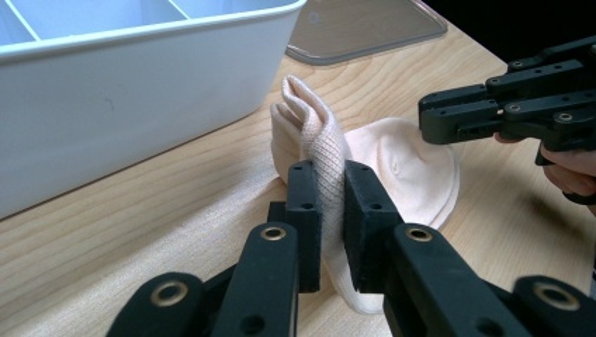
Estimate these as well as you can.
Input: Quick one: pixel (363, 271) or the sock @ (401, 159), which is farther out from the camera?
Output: the sock @ (401, 159)
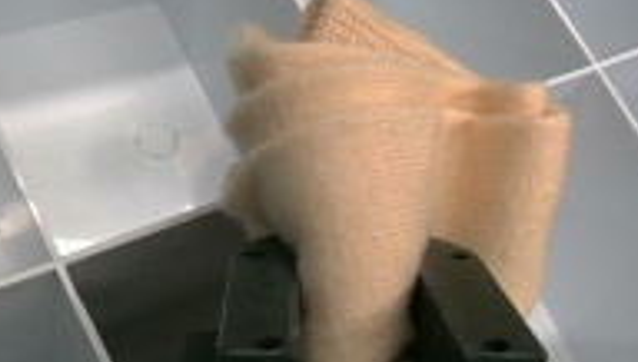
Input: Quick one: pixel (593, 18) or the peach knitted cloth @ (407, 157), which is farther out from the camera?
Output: pixel (593, 18)
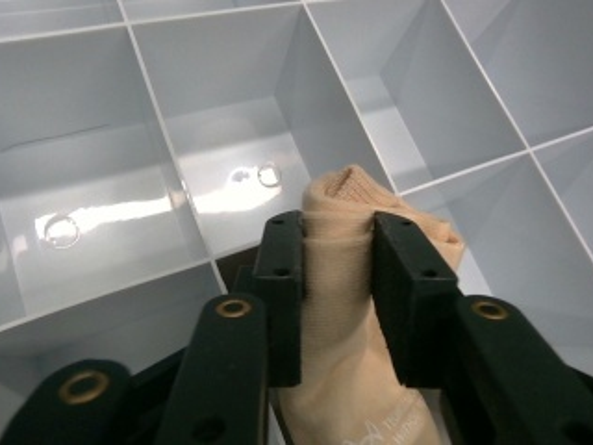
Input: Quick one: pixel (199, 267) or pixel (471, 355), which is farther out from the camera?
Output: pixel (199, 267)
